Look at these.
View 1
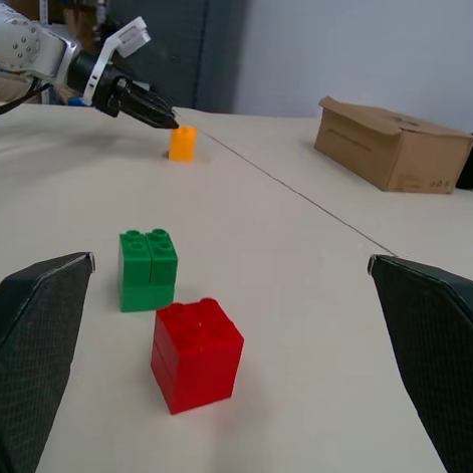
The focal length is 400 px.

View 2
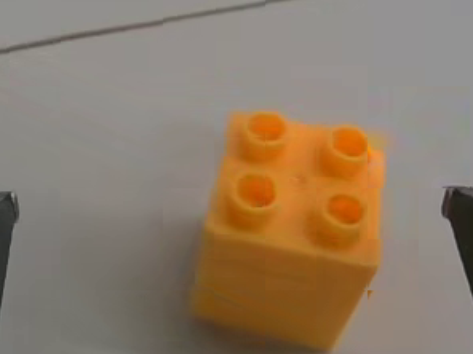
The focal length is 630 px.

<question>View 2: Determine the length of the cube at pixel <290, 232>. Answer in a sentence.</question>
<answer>I'd guess 1.7 inches.</answer>
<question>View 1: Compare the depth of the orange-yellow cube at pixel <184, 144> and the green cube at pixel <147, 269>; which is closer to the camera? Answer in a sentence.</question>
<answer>The green cube is nearer the lens.</answer>
